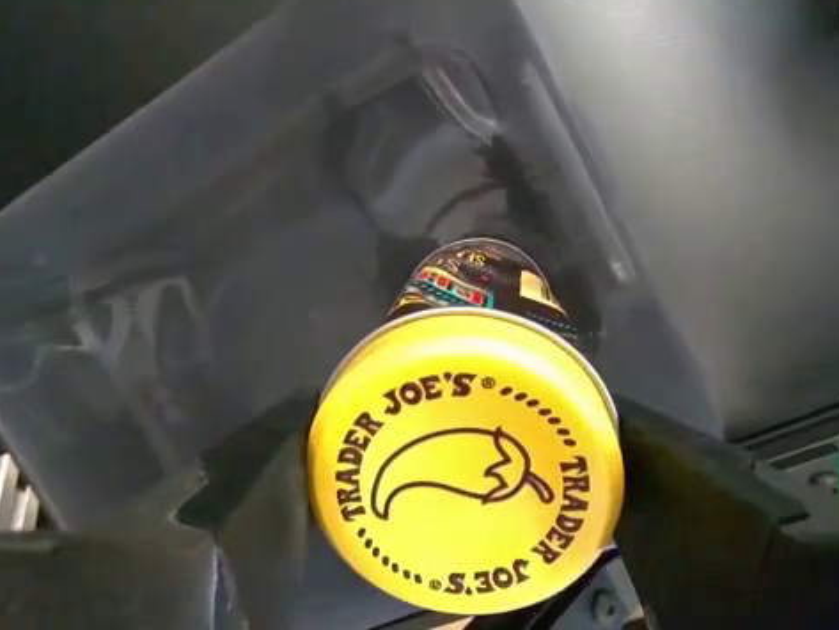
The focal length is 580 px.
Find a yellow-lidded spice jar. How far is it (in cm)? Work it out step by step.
Position in the image: (463, 462)
Opposite edges: (318, 520), (593, 369)
Size in the image = √((593 - 318)² + (520 - 369)²) = 314 px
Physical size ≈ 4.5 cm
Distance from the camera = focal length · physical size / size in the image = 580 · 4.5 / 314 = 8.3 cm
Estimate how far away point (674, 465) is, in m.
0.076
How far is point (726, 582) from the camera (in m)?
0.067
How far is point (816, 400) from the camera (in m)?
0.176
